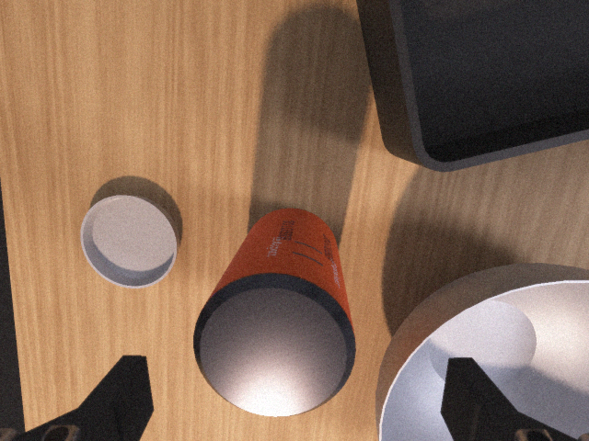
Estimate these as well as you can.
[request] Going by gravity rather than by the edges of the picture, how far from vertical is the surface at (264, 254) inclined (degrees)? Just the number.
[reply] 0
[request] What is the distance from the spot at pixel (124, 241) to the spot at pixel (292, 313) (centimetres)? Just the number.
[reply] 17.6
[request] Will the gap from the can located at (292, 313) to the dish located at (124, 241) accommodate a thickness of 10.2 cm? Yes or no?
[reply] no
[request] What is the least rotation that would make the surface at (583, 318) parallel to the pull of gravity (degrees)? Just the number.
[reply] 49
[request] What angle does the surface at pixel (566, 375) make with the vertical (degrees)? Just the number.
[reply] 52
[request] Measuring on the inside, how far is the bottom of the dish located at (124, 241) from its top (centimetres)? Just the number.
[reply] 0.9
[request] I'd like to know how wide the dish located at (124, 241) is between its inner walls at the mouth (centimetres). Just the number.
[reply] 6.5
